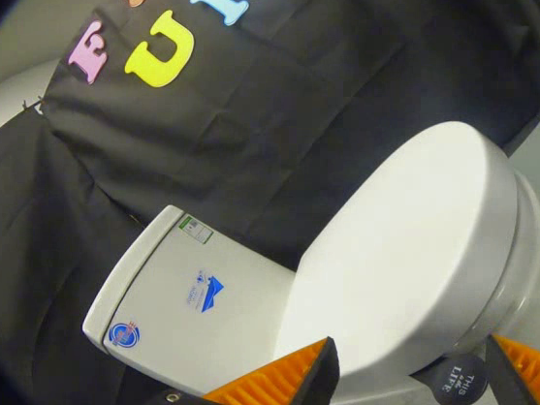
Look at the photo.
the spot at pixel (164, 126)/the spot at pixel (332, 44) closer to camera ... the spot at pixel (332, 44)
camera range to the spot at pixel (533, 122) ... 80 cm
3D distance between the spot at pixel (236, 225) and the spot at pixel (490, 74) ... 119 cm
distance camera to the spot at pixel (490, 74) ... 86 cm
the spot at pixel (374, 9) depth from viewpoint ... 89 cm
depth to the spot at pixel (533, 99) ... 84 cm
